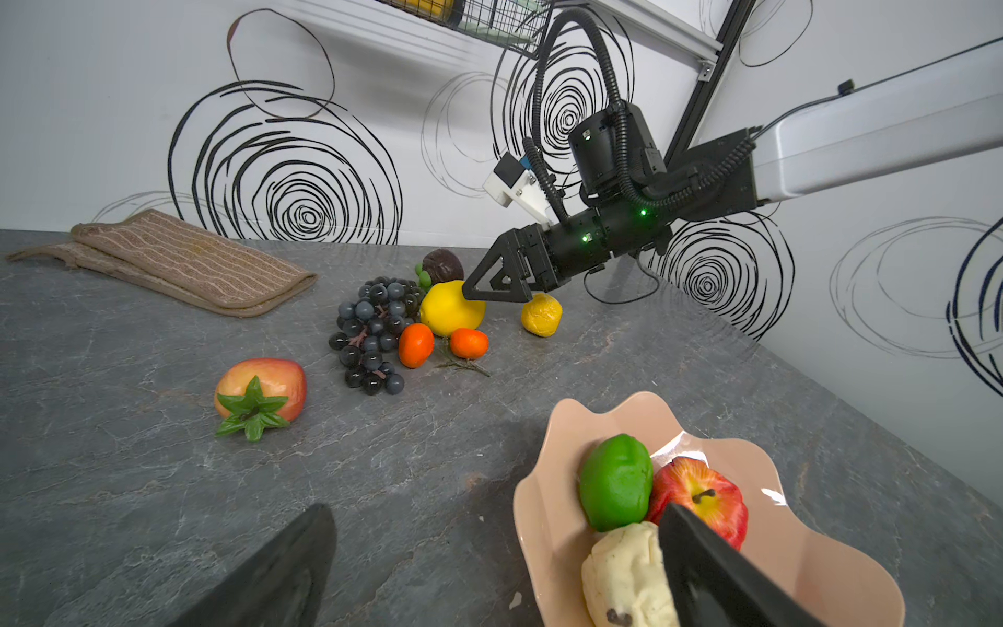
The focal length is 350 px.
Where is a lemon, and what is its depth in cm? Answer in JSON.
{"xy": [541, 312], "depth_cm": 46.8}
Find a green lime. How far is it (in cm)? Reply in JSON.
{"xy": [614, 479], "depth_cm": 24.9}
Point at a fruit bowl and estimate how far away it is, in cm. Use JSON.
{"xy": [834, 580], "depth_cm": 24.2}
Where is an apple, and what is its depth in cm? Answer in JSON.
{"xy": [687, 484], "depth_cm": 24.8}
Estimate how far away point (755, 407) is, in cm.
48.2
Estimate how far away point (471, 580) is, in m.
0.233
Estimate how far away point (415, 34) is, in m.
0.516
